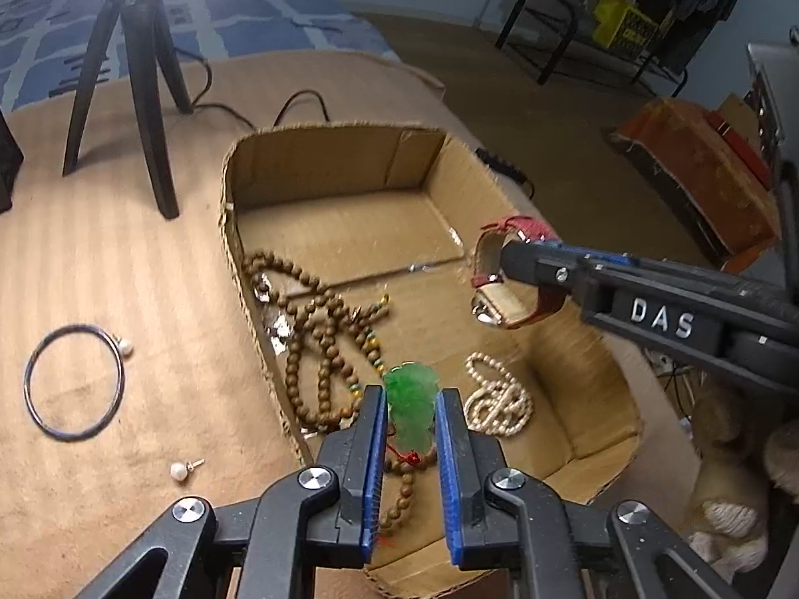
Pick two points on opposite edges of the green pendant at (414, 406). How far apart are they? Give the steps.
Physical size ≈ 2.9 cm
Endpoints: (408, 362), (422, 454)
Apparent size = √((422 - 408)² + (454 - 362)²) = 93 px
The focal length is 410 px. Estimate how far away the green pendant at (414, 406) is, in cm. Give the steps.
Distance = focal length · physical size / apparent size = 410 · 2.9 / 93 = 12.8 cm
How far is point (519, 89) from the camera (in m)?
1.387
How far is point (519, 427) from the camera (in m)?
0.232
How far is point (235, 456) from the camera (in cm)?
18.5
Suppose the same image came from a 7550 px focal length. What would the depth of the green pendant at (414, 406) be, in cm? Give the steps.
Distance = focal length · physical size / apparent size = 7550 · 2.9 / 93 = 235.4 cm
